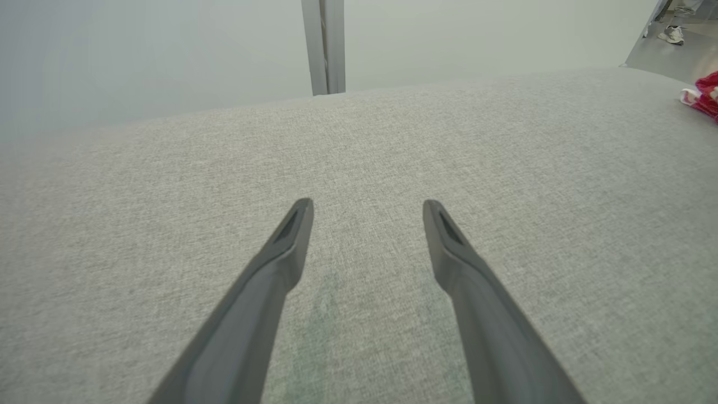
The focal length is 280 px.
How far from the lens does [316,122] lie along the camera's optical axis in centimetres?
24.5

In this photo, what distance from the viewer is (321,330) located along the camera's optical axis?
0.11 m

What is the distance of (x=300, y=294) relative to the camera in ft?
0.41

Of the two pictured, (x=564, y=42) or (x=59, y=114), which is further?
(x=564, y=42)

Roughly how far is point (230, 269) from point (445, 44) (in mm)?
652

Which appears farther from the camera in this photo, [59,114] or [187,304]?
[59,114]

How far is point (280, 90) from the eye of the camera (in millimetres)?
555

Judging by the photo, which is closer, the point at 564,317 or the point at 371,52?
the point at 564,317

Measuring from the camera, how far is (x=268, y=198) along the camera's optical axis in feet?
0.56

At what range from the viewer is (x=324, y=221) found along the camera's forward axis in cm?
15.5

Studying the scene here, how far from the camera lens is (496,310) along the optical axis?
0.214 feet

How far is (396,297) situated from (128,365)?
0.11 meters

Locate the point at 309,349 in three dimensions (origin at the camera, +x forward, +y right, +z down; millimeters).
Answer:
(108, -20, 63)

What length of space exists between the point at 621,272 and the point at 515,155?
9.9 centimetres

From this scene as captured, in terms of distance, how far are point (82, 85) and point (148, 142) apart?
0.38 metres

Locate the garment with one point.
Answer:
[704,95]

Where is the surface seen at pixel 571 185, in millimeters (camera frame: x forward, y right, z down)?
(178, 140, -4)

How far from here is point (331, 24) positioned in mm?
514
